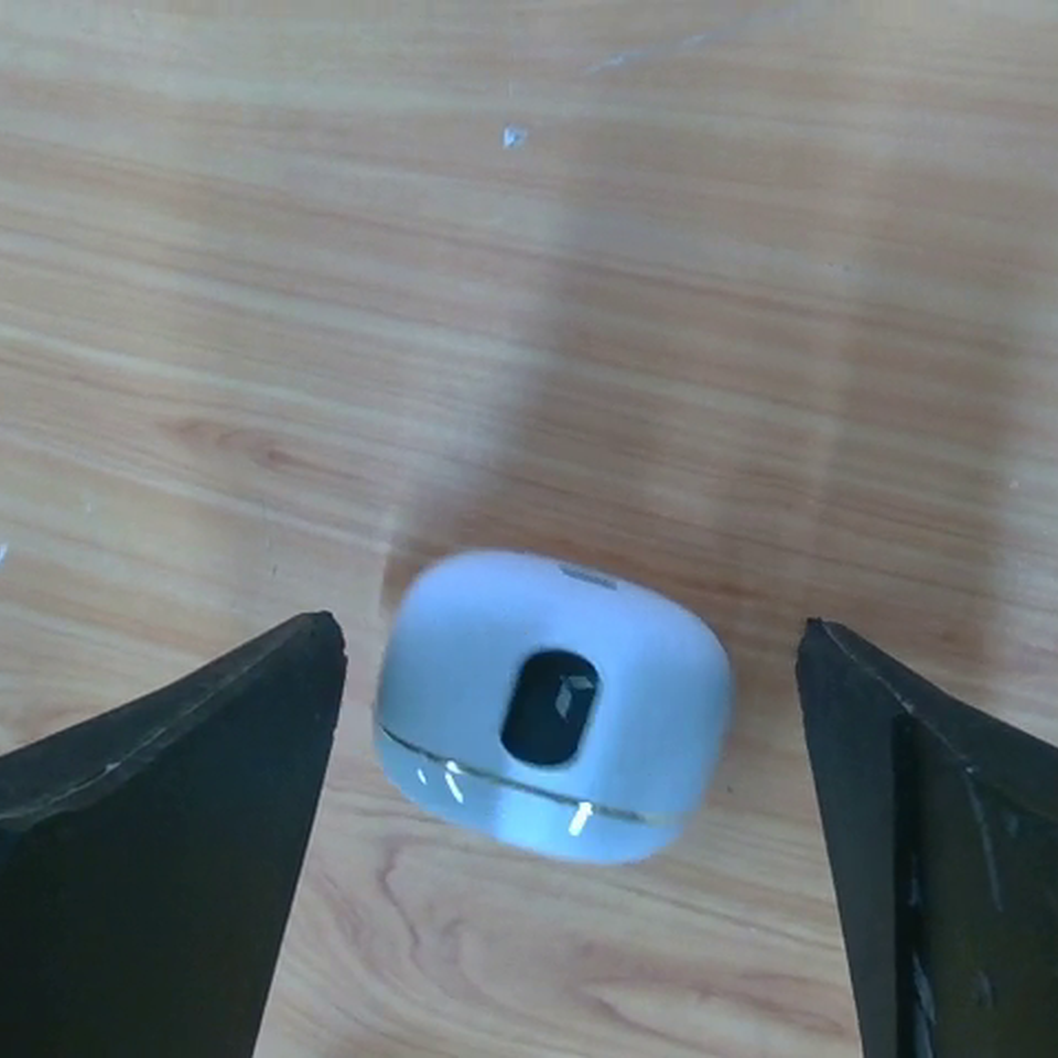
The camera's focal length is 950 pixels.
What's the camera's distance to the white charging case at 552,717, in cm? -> 13.6 centimetres
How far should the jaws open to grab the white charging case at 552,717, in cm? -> 5.2 centimetres
